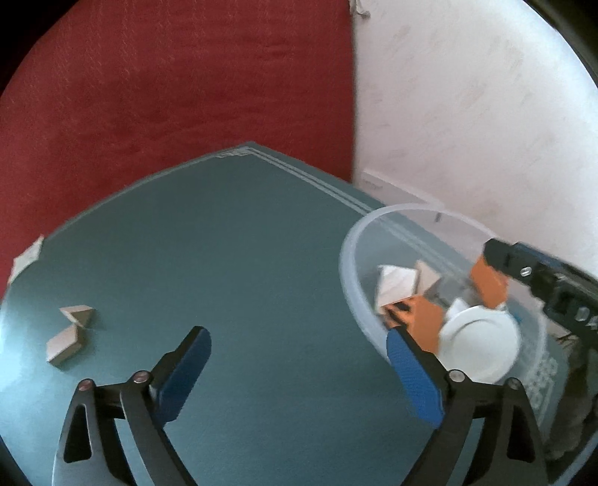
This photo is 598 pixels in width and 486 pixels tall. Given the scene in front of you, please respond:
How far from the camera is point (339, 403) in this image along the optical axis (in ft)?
0.414

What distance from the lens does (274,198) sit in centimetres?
32.7

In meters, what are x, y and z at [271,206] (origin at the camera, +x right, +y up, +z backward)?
(-0.038, 0.074, -0.309)

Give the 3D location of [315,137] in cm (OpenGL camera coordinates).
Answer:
(5.2, 41.3, -69.1)

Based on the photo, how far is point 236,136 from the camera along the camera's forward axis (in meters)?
0.543

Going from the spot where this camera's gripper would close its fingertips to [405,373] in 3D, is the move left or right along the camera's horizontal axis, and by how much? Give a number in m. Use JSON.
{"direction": "right", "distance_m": 0.043}

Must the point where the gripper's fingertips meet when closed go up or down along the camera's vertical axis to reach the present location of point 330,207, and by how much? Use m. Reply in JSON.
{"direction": "up", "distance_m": 0.107}

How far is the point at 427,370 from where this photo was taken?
6.4 cm

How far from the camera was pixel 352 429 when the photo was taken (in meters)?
0.112

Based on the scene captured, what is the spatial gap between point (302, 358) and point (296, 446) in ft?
0.209

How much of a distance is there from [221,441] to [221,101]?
0.645 meters

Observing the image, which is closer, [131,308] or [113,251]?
[131,308]

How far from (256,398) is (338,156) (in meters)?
0.844

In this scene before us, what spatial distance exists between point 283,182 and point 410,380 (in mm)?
348

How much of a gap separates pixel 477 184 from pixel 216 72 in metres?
0.779

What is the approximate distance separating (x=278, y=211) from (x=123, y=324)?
0.231 meters

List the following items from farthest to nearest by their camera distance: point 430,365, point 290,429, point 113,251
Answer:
point 113,251, point 290,429, point 430,365

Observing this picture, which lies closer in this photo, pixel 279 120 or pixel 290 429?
pixel 290 429

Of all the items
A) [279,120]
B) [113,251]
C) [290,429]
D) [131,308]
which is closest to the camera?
[290,429]

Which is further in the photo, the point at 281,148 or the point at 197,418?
the point at 281,148

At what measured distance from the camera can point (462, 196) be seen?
1.860 ft

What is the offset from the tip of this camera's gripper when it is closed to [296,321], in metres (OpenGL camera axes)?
(-0.002, -0.012, -0.045)

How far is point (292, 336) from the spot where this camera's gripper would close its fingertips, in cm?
4.2

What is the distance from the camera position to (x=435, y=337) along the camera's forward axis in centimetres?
11.8

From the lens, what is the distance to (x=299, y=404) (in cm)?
12.7

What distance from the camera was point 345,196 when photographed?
323mm

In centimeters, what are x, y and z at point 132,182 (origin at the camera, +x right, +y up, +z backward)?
(-41.8, 19.8, -44.1)
